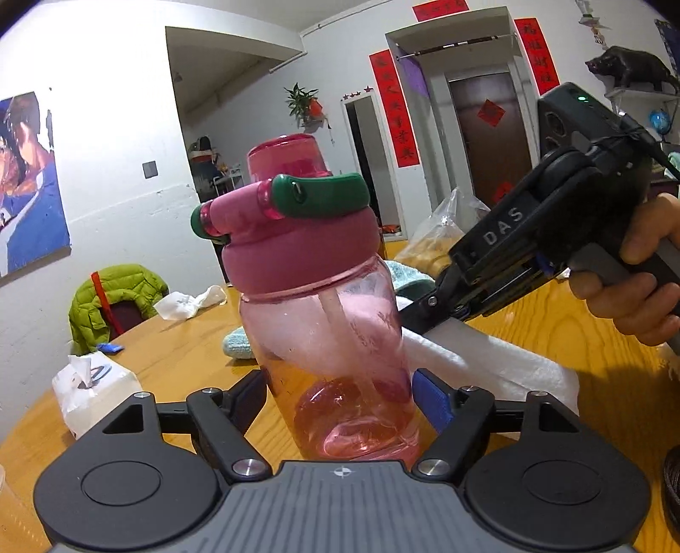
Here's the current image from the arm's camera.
What's the range from the camera to the tissue pack at column 93, row 391? Answer in centimeters. Answer in JSON.
=> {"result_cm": 22.5}
Give me the range from the camera to the surface at column 148, row 130. Answer in centimeters. Answer in JSON.
=> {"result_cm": 145.0}
What's the camera's distance to the surface at column 429, row 112? Answer in centimeters. Answer in JSON.
=> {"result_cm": 317.9}
